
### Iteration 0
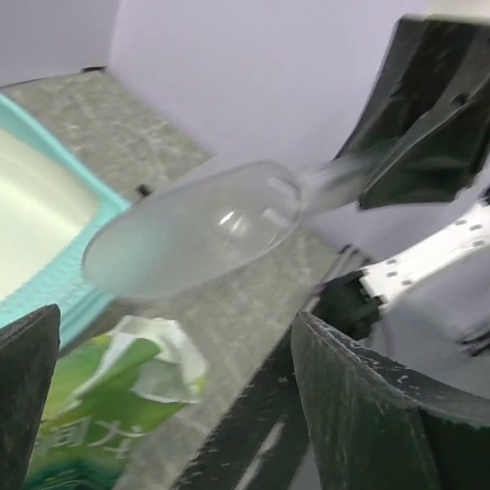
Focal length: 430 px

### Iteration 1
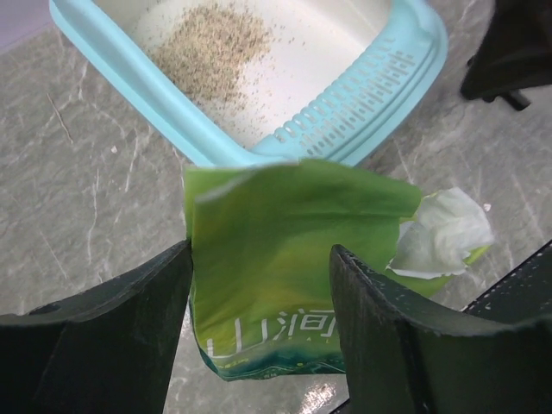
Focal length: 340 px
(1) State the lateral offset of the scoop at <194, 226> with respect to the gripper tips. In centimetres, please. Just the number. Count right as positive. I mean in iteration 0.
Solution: 0.6
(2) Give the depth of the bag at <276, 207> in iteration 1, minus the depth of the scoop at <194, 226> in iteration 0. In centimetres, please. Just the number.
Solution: -5.7

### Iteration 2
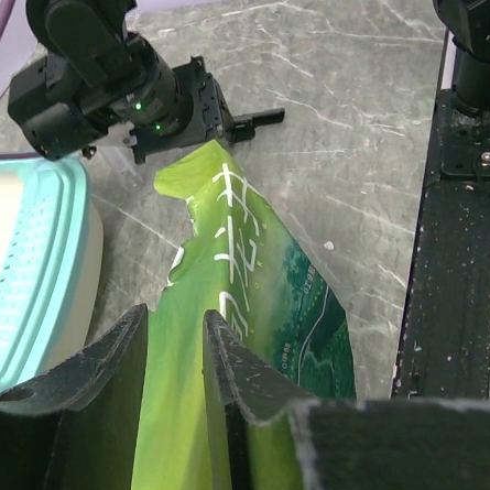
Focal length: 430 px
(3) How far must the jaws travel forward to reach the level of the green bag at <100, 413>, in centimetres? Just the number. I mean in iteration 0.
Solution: 3.3
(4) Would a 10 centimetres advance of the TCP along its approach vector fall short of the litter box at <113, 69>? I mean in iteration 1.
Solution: yes
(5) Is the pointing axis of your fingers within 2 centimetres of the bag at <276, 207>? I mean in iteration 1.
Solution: yes
